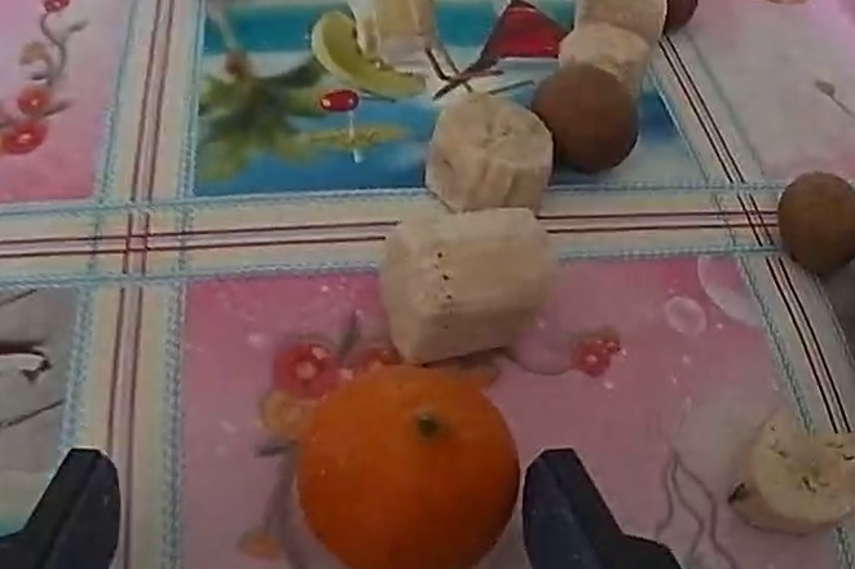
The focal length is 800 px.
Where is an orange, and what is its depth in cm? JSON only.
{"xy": [408, 466], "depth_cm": 10.4}
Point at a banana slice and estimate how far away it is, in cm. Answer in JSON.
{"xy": [803, 477], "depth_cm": 11.9}
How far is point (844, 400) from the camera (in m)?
0.142
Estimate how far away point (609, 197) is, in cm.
17.5
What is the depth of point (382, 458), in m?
0.105
